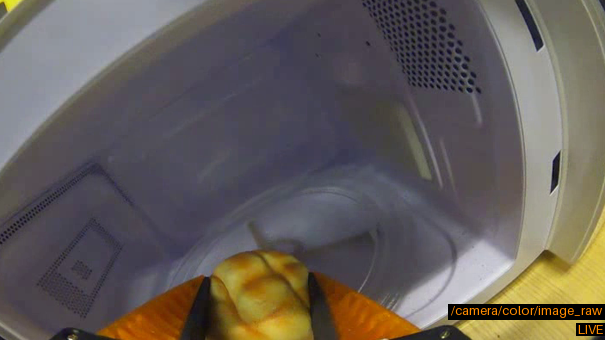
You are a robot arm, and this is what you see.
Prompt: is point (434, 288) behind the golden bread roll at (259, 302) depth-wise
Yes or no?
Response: Yes

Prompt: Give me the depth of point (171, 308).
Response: 3.9 inches

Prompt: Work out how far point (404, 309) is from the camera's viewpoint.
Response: 5.1 inches

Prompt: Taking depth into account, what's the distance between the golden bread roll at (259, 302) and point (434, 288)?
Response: 3.7 inches

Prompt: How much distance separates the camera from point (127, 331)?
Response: 2.8 inches

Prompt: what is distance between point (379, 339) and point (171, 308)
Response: 3.4 inches

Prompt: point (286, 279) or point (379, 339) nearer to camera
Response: Point (379, 339)

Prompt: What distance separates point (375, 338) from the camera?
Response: 3.1 inches

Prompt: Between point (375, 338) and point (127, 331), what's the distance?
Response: 3.5 inches

